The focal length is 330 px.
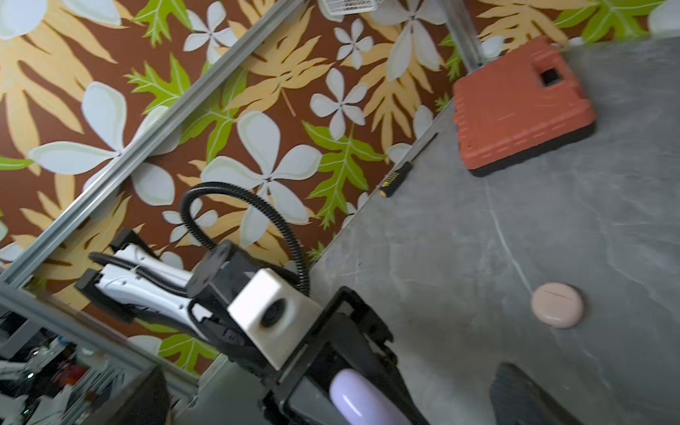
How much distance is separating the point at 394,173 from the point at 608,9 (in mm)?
471

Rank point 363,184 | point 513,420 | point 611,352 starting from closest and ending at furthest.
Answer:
point 513,420 < point 611,352 < point 363,184

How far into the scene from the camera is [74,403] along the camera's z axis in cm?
102.0

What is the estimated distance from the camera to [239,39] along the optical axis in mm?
586

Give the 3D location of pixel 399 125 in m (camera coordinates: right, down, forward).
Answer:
(0.151, -0.210, 0.851)

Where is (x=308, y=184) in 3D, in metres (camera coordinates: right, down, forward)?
(-0.075, -0.063, 0.767)

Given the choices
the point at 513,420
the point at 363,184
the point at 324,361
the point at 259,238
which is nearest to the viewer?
the point at 513,420

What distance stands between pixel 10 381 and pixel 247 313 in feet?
4.316

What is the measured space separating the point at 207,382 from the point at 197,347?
7.4cm

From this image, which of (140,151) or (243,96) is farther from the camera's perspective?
(243,96)

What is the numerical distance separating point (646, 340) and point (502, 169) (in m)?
0.306

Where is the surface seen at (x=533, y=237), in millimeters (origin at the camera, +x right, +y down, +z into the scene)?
(268, 31, 480)

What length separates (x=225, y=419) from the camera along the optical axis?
0.624 m

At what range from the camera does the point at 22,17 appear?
18.02 inches

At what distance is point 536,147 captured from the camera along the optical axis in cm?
54.5

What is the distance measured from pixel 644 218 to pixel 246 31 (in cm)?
66.3

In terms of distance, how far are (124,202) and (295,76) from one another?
40.5 cm

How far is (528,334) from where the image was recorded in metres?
0.410

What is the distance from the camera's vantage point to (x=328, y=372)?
23.6 cm

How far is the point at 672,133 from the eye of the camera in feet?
1.476

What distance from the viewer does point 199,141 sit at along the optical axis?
0.626 meters

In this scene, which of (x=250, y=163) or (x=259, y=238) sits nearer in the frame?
(x=250, y=163)

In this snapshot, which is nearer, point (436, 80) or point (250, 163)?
point (250, 163)
